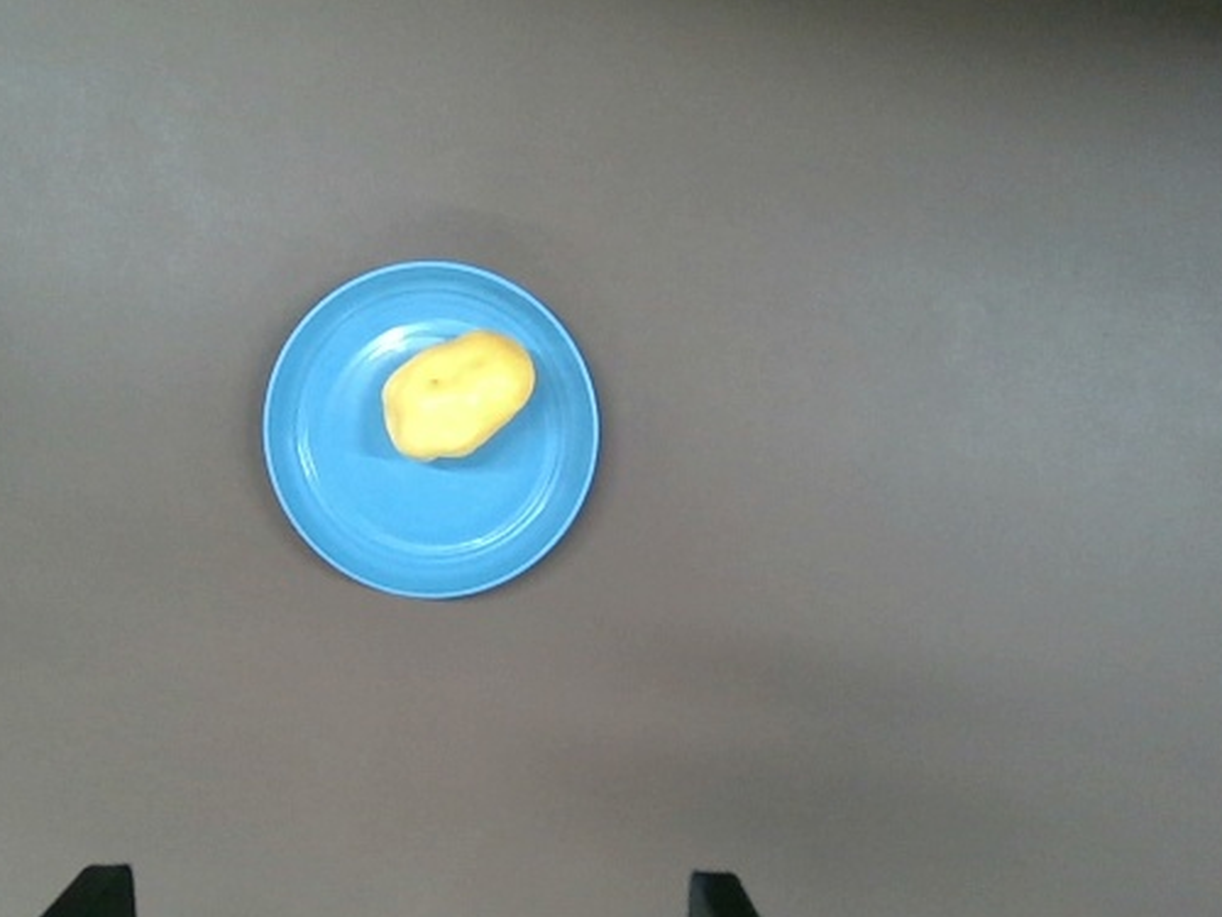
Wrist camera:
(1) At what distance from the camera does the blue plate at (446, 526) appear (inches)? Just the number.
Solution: 23.1
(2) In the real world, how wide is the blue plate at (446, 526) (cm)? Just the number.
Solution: 19.8
